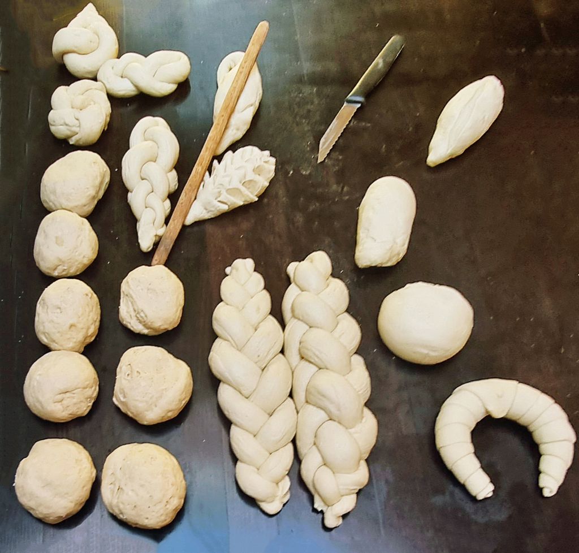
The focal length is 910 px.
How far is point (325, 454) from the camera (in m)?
0.974
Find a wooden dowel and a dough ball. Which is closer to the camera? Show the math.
Wooden dowel: at (210, 146), depth ≈ 116.6 cm
Dough ball: at (426, 322), depth ≈ 104.7 cm
Depths: 104.7 < 116.6
Closer: dough ball
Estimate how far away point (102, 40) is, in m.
1.254
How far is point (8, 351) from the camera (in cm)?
107.3
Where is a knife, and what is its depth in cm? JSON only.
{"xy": [361, 94], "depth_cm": 123.5}
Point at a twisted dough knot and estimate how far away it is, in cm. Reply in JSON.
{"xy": [328, 388], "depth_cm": 98.7}
